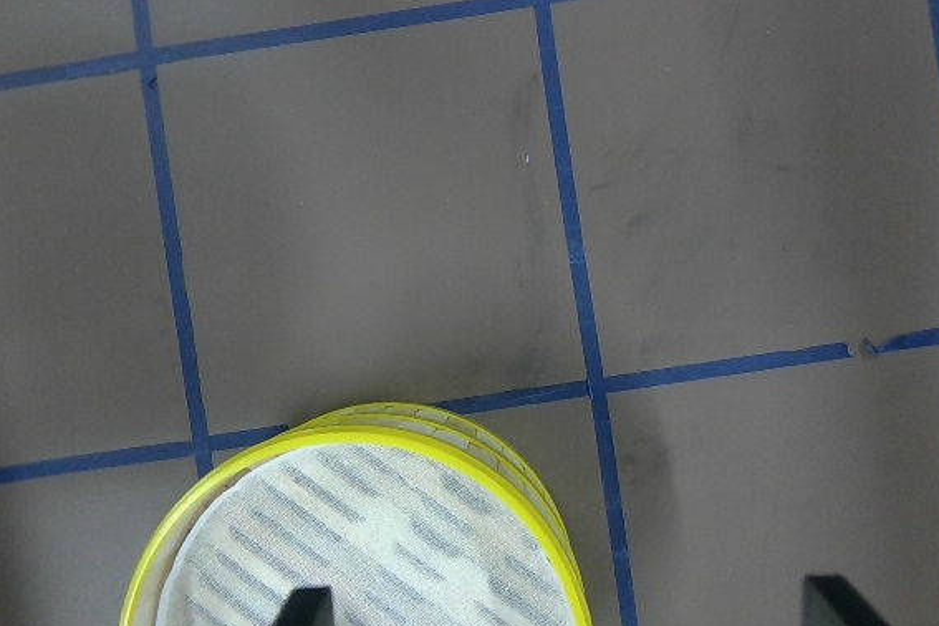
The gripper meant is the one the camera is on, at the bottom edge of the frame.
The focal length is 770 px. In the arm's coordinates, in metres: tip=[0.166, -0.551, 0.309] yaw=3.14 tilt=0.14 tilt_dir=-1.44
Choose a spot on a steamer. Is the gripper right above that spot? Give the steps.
Steamer: at (363, 580)
Spot straight below the gripper: (537, 433)
Offset right in the picture ~ -0.091 m
Offset up in the picture ~ -0.062 m
Picture right, in the arm's axes = (cos(yaw), sin(yaw)) = (cos(3.14), sin(3.14)) = (-1.000, 0.002)
Picture up, in the arm's axes = (-sin(yaw), cos(yaw)) = (-0.002, -1.000)
Move = offset right * picture right + offset up * picture up = -0.091 * (-1.000, 0.002) + (-0.062) * (-0.002, -1.000) = (0.091, 0.062) m
Goal = tip + move = (0.166, -0.551) + (0.091, 0.062) = (0.257, -0.489) m
Distance to move = sqrt(0.091**2 + 0.062**2) = 0.110 m
Lined up (within 0.02 m)? 0.110 >= 0.02, so no
